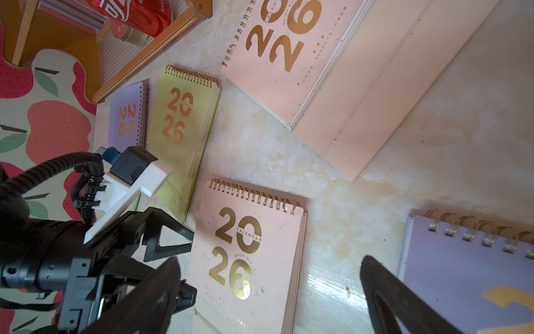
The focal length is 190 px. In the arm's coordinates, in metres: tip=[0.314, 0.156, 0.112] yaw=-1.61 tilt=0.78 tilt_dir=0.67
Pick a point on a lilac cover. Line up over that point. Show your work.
Lilac cover: pixel (449, 269)
Where the gripper would land: (326, 228)
Error right in the image ~ 0.085 m
Error up in the image ~ -0.012 m
Image right, in the arm's axes = (cos(yaw), sin(yaw)) = (cos(-1.61), sin(-1.61)) = (-0.039, -0.999)
Image up, in the arm's axes = (-sin(yaw), cos(yaw)) = (0.999, -0.039)
Move = error right * image right + error up * image up = 0.085 * (-0.039, -0.999) + (-0.012) * (0.999, -0.039) = (-0.015, -0.084) m
Target = tip + move = (0.314, 0.156) + (-0.015, -0.084) = (0.299, 0.072) m
Length of the move = sqrt((-0.015)**2 + (-0.084)**2) = 0.085 m
Lined up already (within 0.02 m)? 0.085 >= 0.02, so no
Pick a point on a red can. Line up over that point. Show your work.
Red can: pixel (147, 15)
Where the gripper would land: (326, 228)
Error right in the image ~ -0.279 m
Error up in the image ~ 0.300 m
Image right, in the arm's axes = (cos(yaw), sin(yaw)) = (cos(-1.61), sin(-1.61)) = (-0.039, -0.999)
Image up, in the arm's axes = (-sin(yaw), cos(yaw)) = (0.999, -0.039)
Move = error right * image right + error up * image up = -0.279 * (-0.039, -0.999) + 0.300 * (0.999, -0.039) = (0.311, 0.267) m
Target = tip + move = (0.314, 0.156) + (0.311, 0.267) = (0.625, 0.423) m
Length of the move = sqrt(0.311**2 + 0.267**2) = 0.410 m
Lined up already (within 0.02 m)? 0.410 >= 0.02, so no
